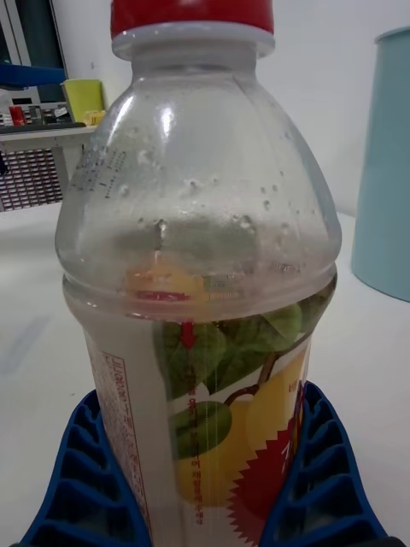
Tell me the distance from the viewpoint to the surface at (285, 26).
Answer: Its depth is about 23.1 in.
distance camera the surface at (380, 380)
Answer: The depth is 9.2 in.
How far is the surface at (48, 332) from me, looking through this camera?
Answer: It's 12.2 in away.
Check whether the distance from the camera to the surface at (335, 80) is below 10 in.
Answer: No
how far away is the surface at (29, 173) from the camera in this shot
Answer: 98.4 in, roughly.
